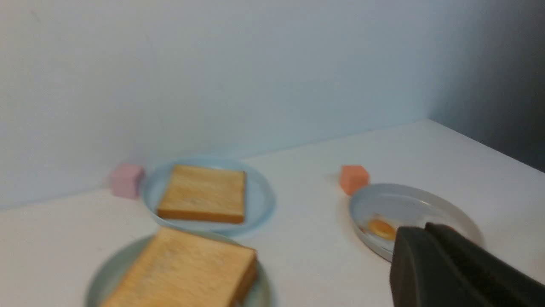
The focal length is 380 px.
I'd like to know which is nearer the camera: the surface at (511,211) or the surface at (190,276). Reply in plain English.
The surface at (190,276), it seems.

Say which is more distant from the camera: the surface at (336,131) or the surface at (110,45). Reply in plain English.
The surface at (336,131) is deeper.

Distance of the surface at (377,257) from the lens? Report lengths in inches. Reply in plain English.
The surface at (377,257) sits about 20.1 in away.

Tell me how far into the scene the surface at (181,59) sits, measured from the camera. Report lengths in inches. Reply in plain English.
Depth: 21.9 in.

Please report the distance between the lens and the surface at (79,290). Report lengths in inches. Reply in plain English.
Approximately 15.6 in.

